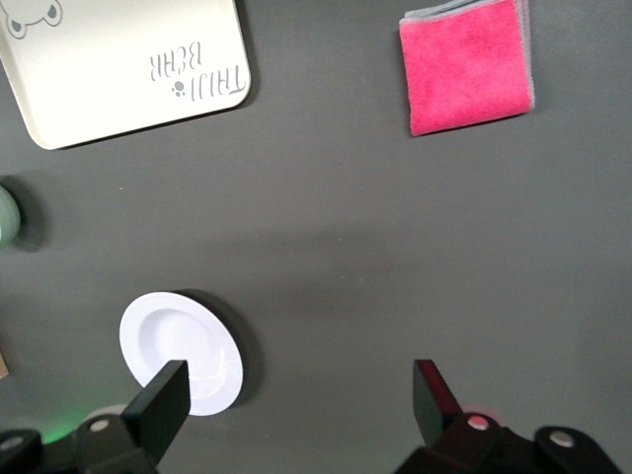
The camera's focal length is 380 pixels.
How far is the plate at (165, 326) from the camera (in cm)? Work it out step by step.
Actual size ≈ 21.8 cm
Opposite edges: (122, 316), (241, 386)
Apparent size = √((241 - 122)² + (386 - 316)²) = 138 px
Distance from the camera = focal length × actual size / apparent size = 380 × 21.8 / 138 = 60.0 cm
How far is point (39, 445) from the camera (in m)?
0.10
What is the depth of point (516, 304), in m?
0.46
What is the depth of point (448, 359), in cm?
50.5
